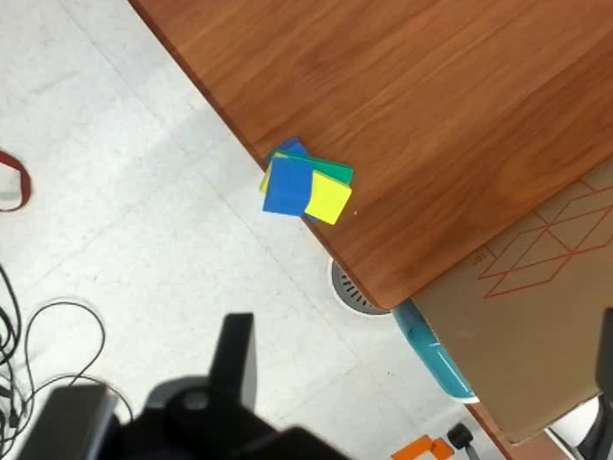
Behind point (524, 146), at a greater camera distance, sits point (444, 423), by 106.5 centimeters.
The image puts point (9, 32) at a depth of 114.9 centimeters.
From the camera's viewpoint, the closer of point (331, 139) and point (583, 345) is point (583, 345).
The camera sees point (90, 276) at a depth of 134.0 centimeters.
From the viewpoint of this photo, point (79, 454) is 9.6 centimeters away.
